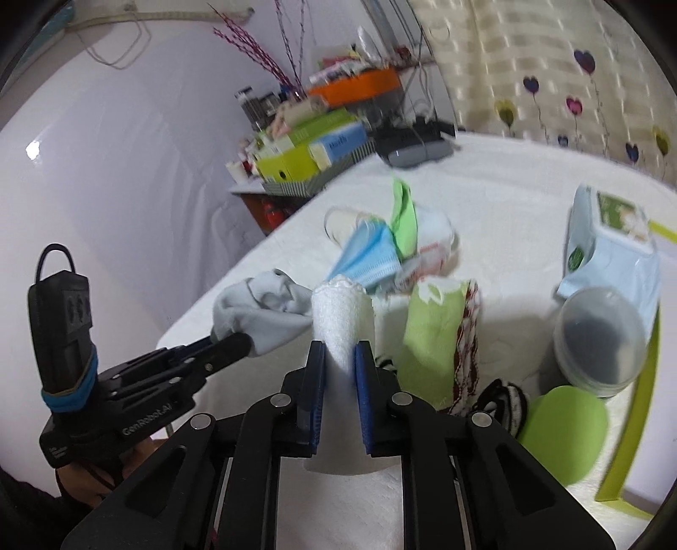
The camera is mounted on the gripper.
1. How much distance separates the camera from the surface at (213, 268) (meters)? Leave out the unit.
1.133
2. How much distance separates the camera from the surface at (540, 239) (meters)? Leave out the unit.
0.212
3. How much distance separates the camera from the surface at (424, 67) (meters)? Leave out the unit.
0.562
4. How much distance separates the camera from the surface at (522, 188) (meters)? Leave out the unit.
0.277
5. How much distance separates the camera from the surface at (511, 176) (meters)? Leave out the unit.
0.305
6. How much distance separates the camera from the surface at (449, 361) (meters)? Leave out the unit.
0.142
